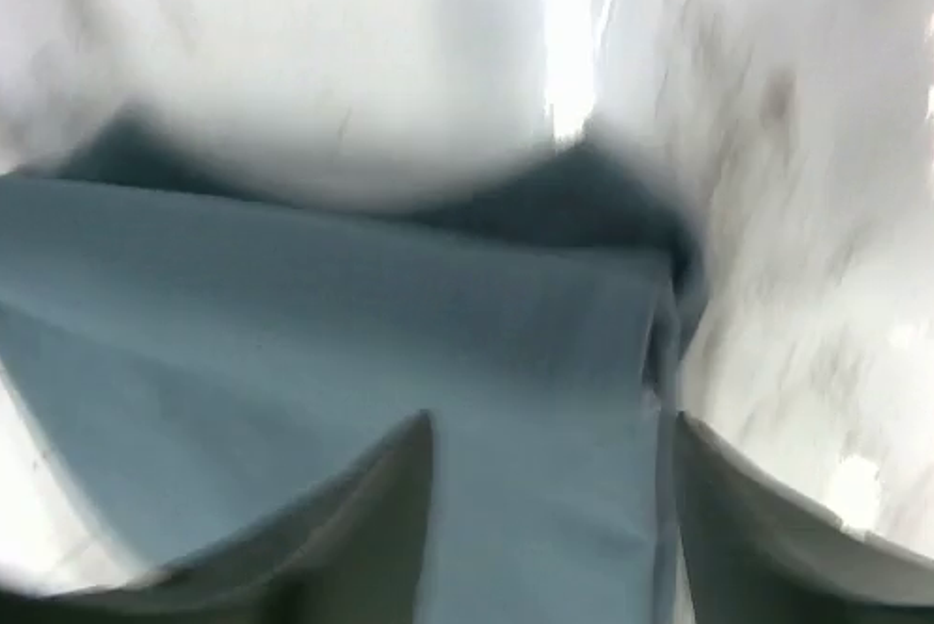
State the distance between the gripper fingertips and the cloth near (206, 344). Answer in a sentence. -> The straight-line distance between the gripper tips and the cloth near (206, 344) is 11.7cm.
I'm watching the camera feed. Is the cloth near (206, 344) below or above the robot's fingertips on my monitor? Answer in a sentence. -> The cloth near (206, 344) appears above the robot's fingertips in the image.
